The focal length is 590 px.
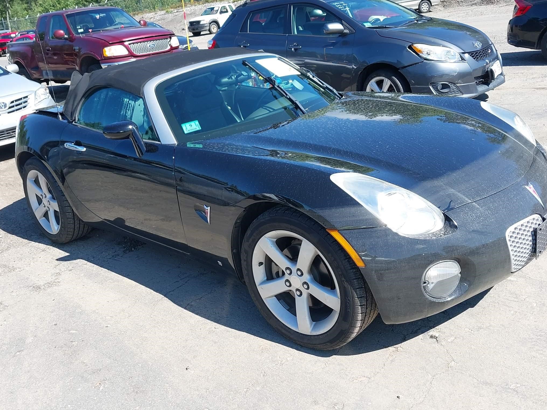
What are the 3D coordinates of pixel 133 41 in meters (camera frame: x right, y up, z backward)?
(-2.70, 3.17, -11.36)

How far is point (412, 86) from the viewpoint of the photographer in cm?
707

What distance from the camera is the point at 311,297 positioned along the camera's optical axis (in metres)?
3.15

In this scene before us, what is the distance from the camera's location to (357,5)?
316 inches

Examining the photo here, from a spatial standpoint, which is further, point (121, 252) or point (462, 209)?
point (121, 252)

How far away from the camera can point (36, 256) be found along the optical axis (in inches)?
194

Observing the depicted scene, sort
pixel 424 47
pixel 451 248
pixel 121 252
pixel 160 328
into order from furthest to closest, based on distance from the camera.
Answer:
pixel 424 47, pixel 121 252, pixel 160 328, pixel 451 248

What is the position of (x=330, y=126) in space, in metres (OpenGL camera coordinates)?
(0.36, 0.50, -3.74)

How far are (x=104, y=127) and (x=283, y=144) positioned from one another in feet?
3.96

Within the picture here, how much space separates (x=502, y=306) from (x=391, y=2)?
6309 millimetres

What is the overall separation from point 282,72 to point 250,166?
1.49 meters

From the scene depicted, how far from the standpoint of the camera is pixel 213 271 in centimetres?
399

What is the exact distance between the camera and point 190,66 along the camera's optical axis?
4.21 metres

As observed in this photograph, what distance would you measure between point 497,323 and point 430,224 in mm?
814

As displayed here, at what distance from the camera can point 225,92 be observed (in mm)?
4087

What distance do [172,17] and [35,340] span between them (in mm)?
44167

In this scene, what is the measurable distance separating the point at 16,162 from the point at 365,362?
387 cm

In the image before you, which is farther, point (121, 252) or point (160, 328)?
point (121, 252)

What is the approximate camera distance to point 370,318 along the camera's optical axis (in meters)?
2.98

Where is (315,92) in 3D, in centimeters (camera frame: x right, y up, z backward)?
(32, 85, -448)

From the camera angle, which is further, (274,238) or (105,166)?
(105,166)

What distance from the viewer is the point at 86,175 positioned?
14.4ft

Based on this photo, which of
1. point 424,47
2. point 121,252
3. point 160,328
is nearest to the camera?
point 160,328
